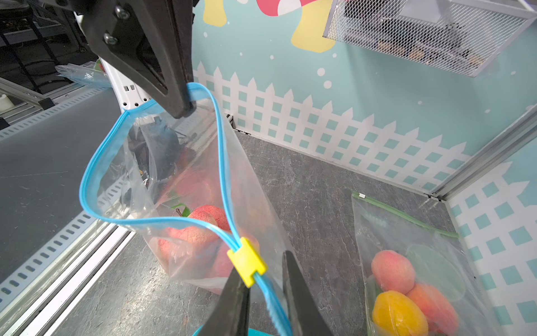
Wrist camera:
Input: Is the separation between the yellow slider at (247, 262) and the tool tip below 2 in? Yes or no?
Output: yes
